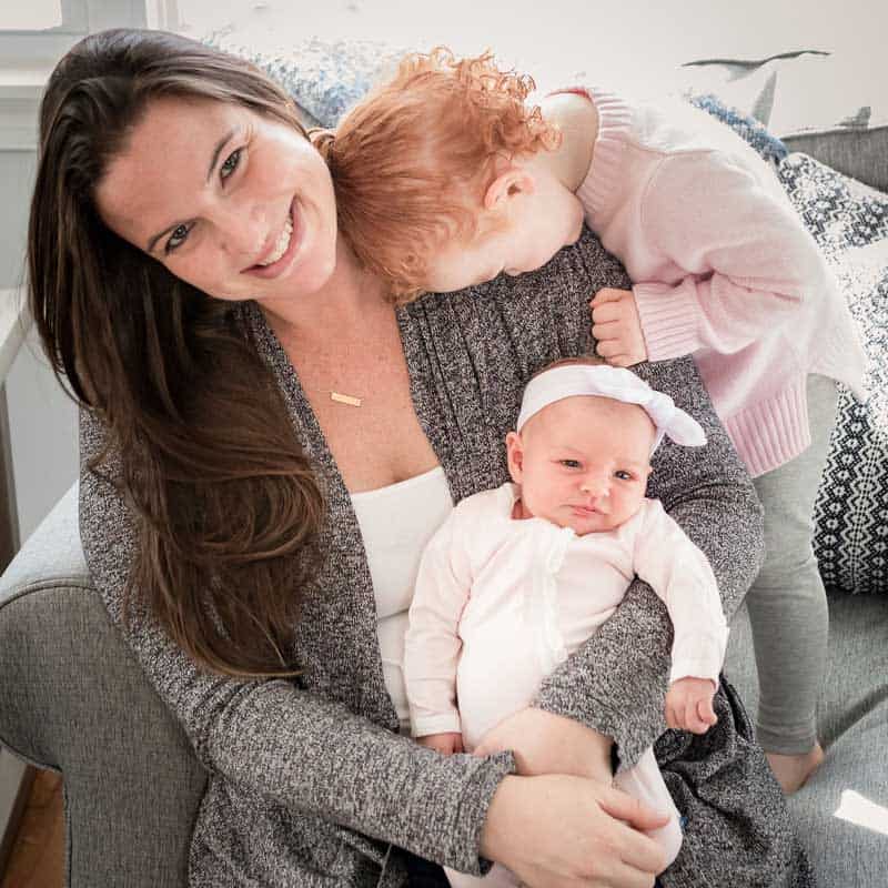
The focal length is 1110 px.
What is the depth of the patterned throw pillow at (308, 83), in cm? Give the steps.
Opposite edges: (209, 41), (401, 52)
True size ≈ 30.2 cm
Size in pixels = √((401 - 209)² + (52 - 41)²) = 192 px
Distance from the camera = focal length · true size / size in pixels = 1110 · 30.2 / 192 = 174.6 cm
